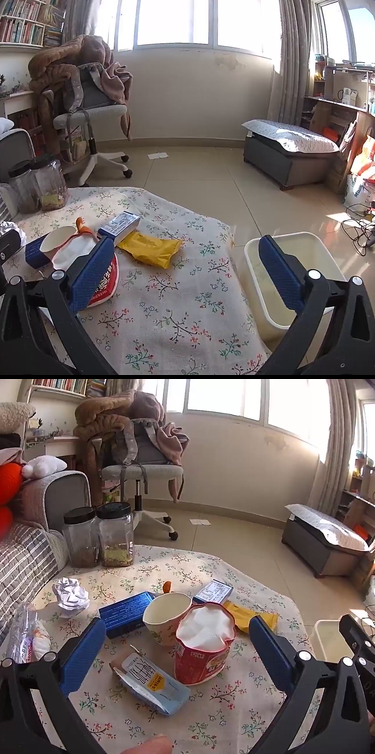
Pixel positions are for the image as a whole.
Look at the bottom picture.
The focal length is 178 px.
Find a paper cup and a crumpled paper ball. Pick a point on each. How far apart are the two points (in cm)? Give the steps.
Paper cup: pixel (165, 618), depth ≈ 26.4 cm
Crumpled paper ball: pixel (70, 595), depth ≈ 30.9 cm
Gap in the image plane ≈ 19.9 cm
Depth gap = 30.9 - 26.4 = 4.5 cm
Total distance = √(gap in the image plane² + depth gap²) = √(19.9² + 4.5²) = 20.4 cm
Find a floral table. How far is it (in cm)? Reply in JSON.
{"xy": [238, 711], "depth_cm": 19.4}
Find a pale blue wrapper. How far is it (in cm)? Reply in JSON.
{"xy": [149, 682], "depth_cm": 21.7}
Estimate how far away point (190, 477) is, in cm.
161.4
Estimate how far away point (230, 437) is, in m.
1.294
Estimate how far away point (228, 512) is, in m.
1.728
